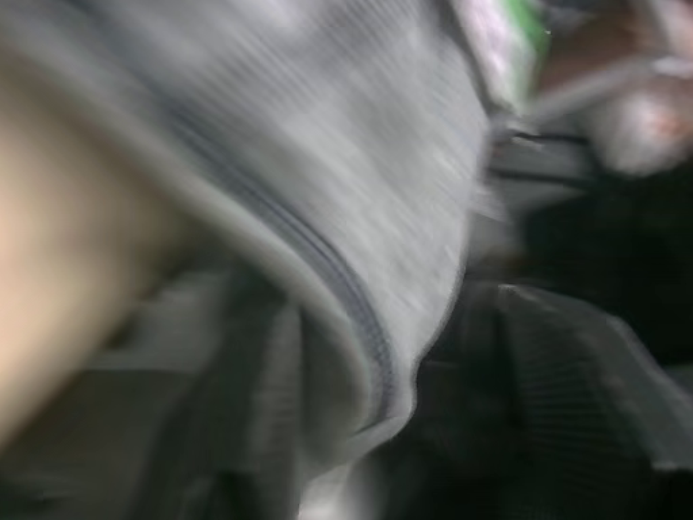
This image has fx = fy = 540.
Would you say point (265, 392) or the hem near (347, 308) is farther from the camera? The hem near (347, 308) is more distant.
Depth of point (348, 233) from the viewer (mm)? 101 mm from the camera.
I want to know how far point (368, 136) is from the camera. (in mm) Somewhere near 110 mm.
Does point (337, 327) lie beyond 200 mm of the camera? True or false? false
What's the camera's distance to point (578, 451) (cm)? Close to 7.1 cm.
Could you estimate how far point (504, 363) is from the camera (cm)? Maybe 9.2 cm.
